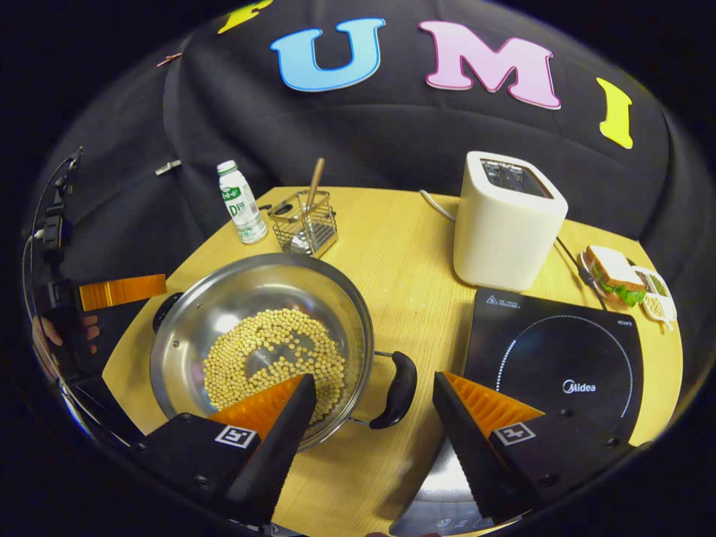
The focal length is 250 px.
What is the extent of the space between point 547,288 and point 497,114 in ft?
1.654

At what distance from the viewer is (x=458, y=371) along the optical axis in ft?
0.757

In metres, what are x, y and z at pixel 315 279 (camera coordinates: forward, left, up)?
(0.278, 0.050, -0.014)

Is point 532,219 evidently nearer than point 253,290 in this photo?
Yes

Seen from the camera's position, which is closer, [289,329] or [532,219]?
[532,219]

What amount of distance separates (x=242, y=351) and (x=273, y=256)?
14.5 centimetres

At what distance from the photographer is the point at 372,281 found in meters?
0.355

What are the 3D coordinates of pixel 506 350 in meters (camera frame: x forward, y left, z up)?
(0.196, -0.149, -0.095)

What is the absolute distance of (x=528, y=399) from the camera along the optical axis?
5.83 inches

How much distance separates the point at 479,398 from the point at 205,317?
12.92 inches

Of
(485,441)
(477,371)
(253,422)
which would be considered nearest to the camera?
(485,441)

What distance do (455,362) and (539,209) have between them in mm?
217

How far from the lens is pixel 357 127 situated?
0.573m

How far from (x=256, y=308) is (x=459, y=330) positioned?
269 millimetres

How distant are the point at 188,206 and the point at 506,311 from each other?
1002mm

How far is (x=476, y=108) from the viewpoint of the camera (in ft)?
1.374

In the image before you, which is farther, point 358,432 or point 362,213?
point 362,213

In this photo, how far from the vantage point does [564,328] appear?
0.191 m

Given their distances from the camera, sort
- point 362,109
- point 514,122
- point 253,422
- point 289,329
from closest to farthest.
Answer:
point 253,422 < point 289,329 < point 514,122 < point 362,109

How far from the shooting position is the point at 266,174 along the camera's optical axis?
71.6 cm

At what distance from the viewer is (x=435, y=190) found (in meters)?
0.648

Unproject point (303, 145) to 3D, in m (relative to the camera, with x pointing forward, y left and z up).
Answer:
(0.640, 0.173, 0.429)

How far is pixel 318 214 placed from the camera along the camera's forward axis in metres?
0.376
